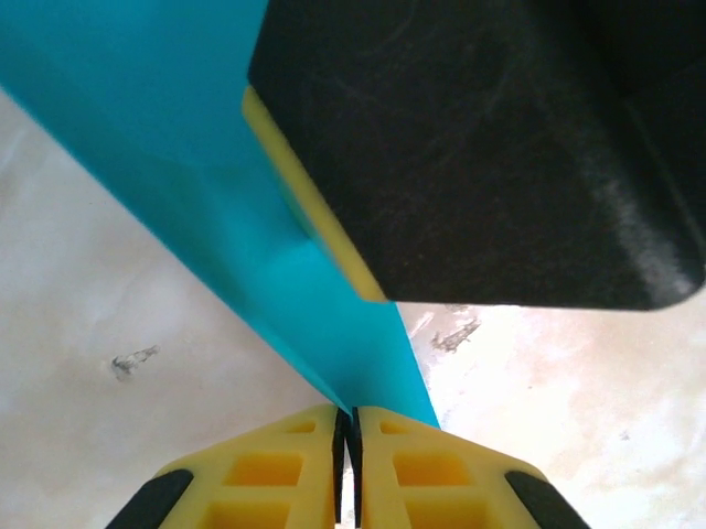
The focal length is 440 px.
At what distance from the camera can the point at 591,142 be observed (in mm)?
41

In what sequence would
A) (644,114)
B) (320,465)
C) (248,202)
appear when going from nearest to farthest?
1. (644,114)
2. (320,465)
3. (248,202)

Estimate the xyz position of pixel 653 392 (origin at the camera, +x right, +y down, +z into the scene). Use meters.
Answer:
(0.080, 0.032, 0.112)

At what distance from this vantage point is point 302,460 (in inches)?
2.74

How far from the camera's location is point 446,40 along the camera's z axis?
0.04m

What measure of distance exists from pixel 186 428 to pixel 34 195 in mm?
65

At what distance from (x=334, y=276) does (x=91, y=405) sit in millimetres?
68

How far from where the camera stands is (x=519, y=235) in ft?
0.16

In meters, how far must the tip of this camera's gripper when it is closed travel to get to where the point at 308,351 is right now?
0.02

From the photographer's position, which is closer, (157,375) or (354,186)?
(354,186)

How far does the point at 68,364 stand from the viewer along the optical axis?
0.10 m

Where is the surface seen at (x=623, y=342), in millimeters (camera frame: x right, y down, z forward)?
(71, 19, 110)

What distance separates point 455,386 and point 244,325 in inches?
2.14

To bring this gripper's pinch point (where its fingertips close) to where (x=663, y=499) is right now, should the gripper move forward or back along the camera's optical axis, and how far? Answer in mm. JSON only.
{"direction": "forward", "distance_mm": 21}

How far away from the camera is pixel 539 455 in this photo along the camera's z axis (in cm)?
11.1

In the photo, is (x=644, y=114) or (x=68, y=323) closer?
(x=644, y=114)

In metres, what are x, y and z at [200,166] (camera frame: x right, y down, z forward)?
(-0.031, -0.021, 0.091)

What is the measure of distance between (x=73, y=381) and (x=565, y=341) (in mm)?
122

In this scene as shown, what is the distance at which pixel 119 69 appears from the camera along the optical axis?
0.291 ft

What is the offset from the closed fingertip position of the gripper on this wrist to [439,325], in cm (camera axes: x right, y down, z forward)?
(2.2, -2.0, 1.3)

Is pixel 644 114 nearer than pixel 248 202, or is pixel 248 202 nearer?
pixel 644 114

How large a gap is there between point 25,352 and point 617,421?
5.85 inches

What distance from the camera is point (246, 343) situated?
0.10 m

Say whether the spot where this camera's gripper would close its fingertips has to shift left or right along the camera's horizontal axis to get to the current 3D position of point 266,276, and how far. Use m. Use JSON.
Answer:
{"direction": "left", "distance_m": 0.018}

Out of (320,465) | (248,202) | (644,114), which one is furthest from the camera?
(248,202)

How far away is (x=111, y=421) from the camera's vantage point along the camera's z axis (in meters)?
0.10

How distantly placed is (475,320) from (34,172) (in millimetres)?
110
